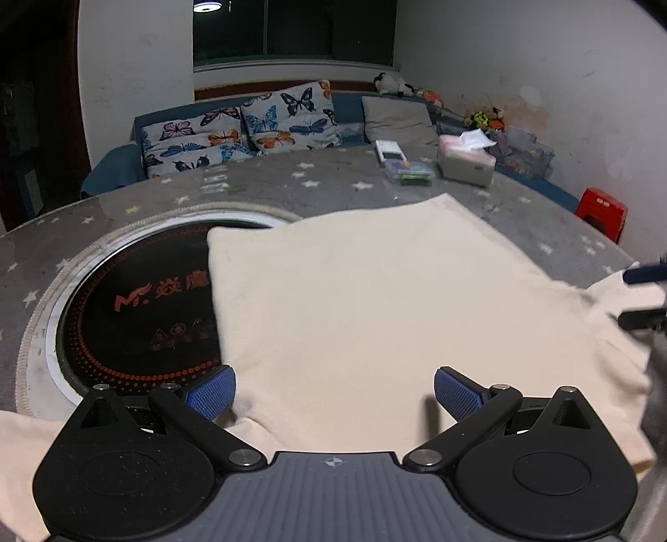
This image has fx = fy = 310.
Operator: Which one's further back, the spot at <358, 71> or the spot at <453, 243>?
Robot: The farther one is the spot at <358, 71>.
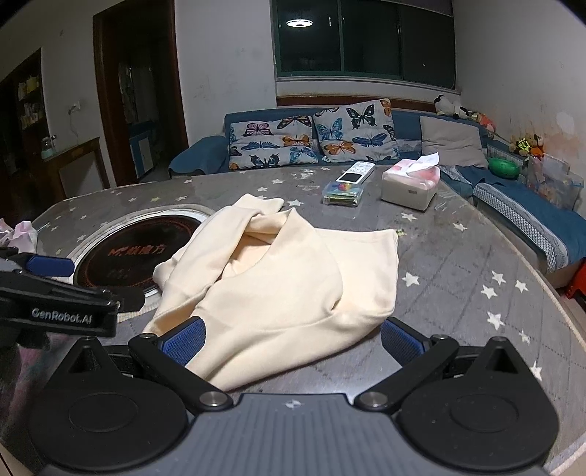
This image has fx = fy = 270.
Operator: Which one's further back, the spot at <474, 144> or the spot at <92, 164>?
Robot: The farther one is the spot at <92, 164>.
